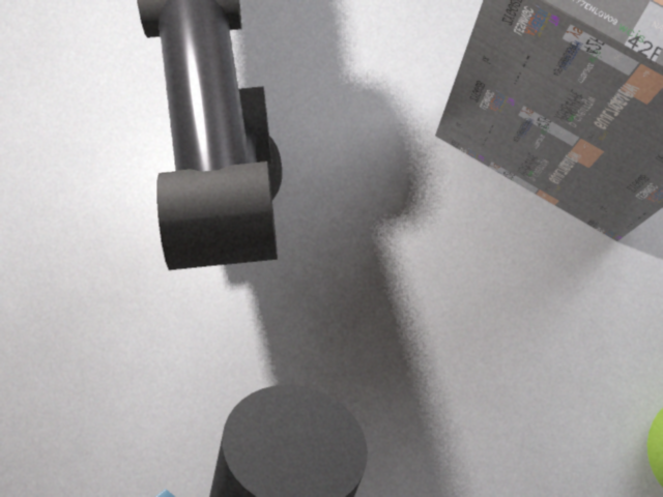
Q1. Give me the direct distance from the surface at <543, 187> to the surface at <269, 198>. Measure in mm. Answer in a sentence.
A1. The distance is about 371 millimetres.

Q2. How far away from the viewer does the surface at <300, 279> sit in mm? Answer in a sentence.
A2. It's 895 millimetres away.

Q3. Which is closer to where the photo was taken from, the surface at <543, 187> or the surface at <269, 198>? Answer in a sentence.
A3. That would be the surface at <269, 198>.

